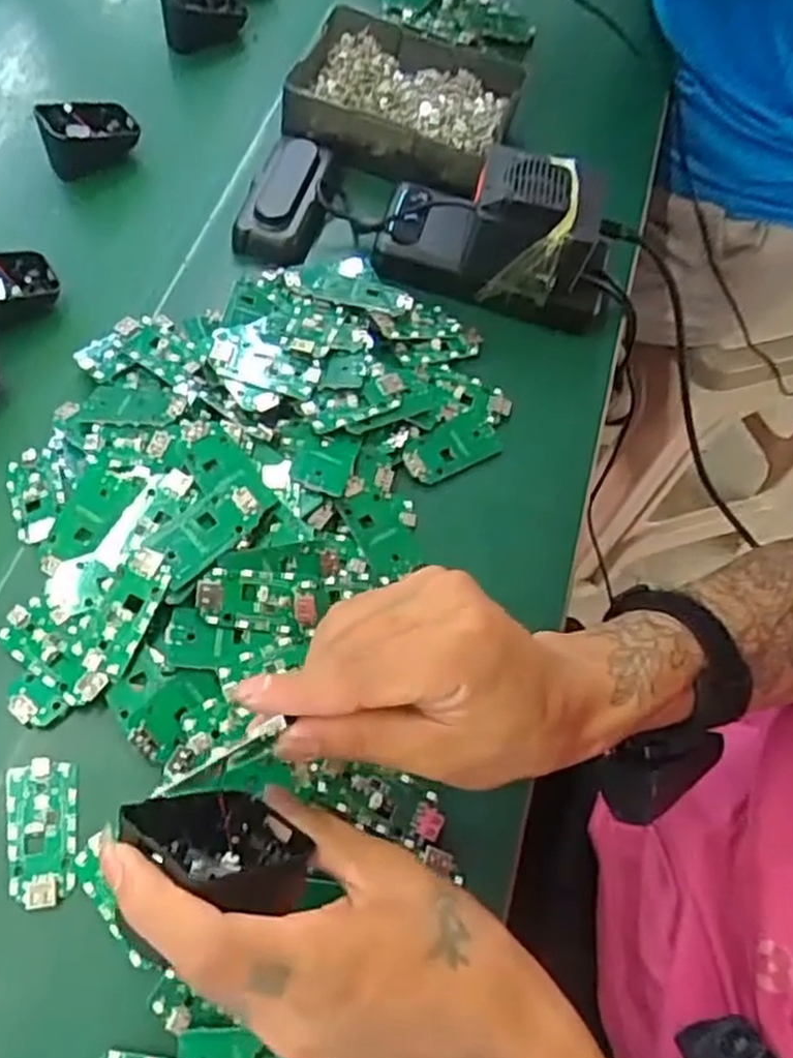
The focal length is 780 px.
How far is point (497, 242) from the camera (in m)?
0.47
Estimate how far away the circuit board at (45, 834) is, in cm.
36.5
